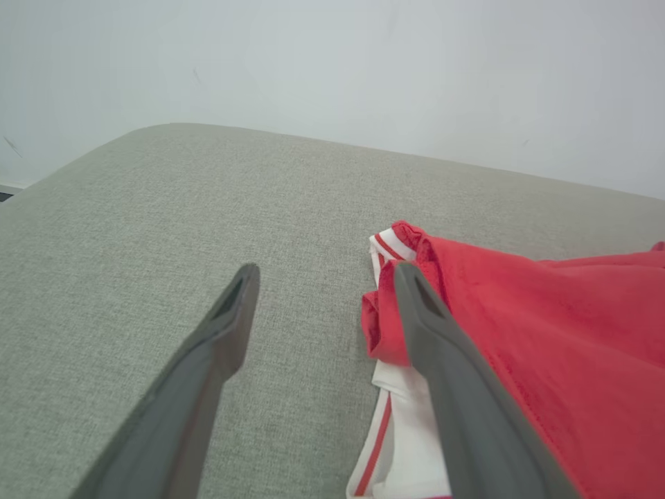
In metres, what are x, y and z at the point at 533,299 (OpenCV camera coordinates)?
(0.110, 0.027, 0.183)

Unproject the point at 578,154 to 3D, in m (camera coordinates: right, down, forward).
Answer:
(0.442, -0.172, 0.606)

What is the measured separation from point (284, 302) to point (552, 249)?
22.8 centimetres

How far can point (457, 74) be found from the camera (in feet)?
1.85

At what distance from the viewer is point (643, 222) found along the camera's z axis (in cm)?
35.6

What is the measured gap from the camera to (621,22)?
49.8 centimetres

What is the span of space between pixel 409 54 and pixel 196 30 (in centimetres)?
36.1

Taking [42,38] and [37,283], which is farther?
[42,38]

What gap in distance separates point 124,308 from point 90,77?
653 mm

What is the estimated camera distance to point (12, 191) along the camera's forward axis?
0.77 metres

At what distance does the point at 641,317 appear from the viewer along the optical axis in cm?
17.4

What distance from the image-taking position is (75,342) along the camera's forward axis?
0.579 feet

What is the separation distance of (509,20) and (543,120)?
0.17 m

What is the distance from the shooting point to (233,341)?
0.266 ft

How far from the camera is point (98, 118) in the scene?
665 millimetres

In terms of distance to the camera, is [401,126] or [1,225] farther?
[401,126]

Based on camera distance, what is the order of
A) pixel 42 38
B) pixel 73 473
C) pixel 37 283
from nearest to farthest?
pixel 73 473 < pixel 37 283 < pixel 42 38

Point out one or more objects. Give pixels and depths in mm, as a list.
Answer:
- garment [573, 346]: 157 mm
